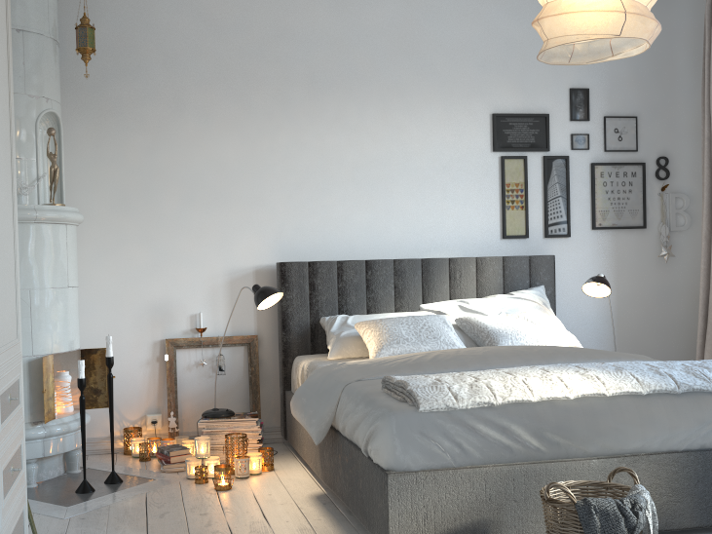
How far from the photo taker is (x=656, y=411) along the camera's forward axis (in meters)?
3.12

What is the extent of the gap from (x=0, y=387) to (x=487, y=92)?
3.90m

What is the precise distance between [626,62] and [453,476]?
3.56 m

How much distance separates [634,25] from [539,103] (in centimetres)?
318

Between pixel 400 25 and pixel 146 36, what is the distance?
1.50 m

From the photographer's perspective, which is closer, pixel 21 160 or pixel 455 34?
pixel 21 160

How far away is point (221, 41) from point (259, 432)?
87.5 inches

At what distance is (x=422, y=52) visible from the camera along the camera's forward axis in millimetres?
5240

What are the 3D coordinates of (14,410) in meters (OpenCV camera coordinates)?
(-0.94, 0.40, 2.32)

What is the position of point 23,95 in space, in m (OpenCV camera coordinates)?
(-1.58, -0.82, 4.04)

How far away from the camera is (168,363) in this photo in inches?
190

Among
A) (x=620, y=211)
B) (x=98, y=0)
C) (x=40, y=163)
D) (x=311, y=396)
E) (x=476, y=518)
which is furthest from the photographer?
(x=620, y=211)

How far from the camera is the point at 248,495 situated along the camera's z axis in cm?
383

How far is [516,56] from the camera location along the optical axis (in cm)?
539

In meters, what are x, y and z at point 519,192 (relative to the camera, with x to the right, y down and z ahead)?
(1.00, -0.46, 5.38)

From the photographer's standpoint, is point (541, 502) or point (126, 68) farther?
point (126, 68)

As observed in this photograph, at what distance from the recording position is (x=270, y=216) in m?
5.01

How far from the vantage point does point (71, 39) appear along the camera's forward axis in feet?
15.5

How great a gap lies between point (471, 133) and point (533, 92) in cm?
48

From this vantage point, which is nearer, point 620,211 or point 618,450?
point 618,450

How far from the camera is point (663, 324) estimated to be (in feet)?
18.5

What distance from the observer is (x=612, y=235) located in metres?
5.54

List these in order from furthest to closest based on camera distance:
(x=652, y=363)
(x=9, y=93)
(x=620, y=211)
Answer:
(x=620, y=211)
(x=652, y=363)
(x=9, y=93)
